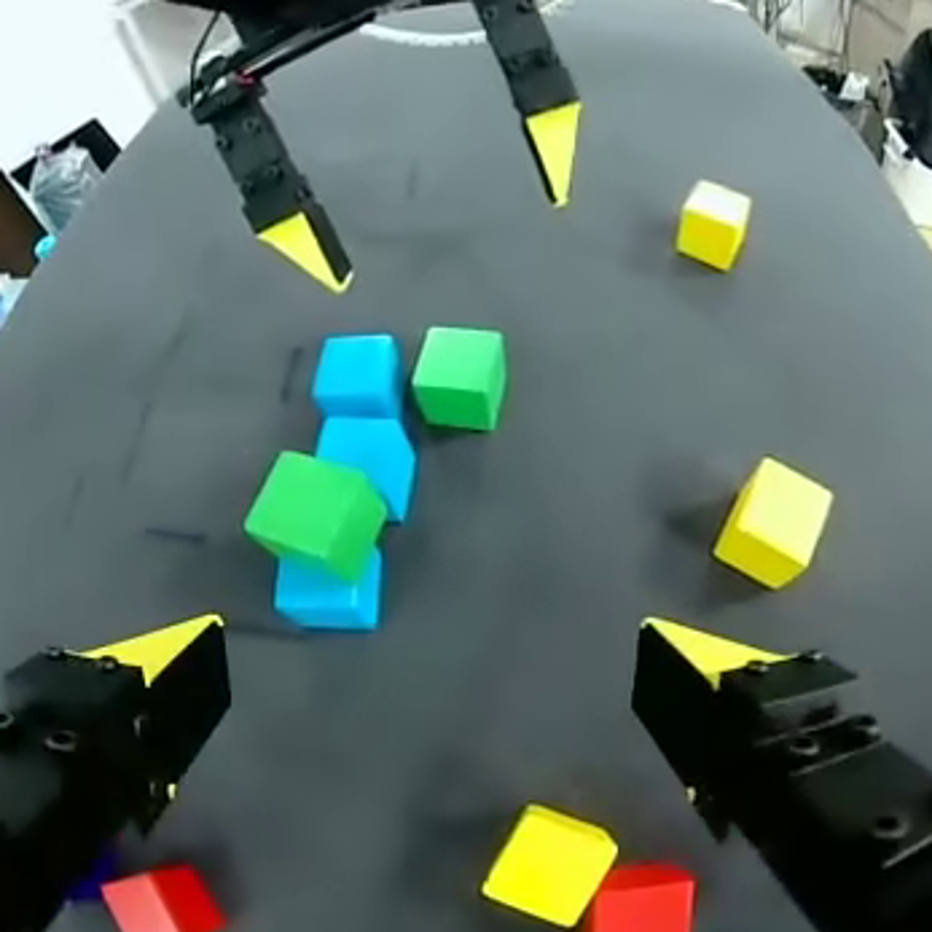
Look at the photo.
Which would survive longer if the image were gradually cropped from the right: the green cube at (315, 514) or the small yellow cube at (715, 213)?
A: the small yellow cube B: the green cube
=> B
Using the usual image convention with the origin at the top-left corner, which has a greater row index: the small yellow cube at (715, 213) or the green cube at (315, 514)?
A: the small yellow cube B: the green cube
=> B
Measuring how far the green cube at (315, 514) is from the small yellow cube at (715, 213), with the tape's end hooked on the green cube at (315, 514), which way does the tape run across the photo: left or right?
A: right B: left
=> A
